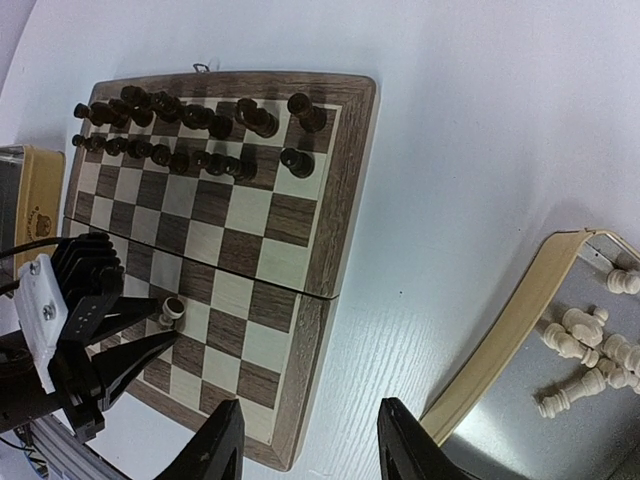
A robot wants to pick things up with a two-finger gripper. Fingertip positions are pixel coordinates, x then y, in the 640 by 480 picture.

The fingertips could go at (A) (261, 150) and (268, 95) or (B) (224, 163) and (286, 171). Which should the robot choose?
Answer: A

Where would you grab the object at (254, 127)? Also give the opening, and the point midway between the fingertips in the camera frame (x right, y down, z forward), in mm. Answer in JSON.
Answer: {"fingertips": [[238, 131], [289, 117]], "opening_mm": 37, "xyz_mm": [-32, -75, 213]}

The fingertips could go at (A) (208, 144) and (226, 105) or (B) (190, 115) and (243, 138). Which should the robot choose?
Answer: A

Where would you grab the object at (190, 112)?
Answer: [[215, 150], [217, 99]]

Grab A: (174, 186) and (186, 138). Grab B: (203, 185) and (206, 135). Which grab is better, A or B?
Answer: A

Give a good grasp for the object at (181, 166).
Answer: [[170, 184], [184, 139]]

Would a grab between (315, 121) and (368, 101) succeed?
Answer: No

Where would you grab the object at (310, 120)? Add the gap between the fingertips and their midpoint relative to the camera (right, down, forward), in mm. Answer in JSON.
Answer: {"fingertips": [[285, 129], [336, 104]], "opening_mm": 35, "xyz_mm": [-1, -77, 205]}

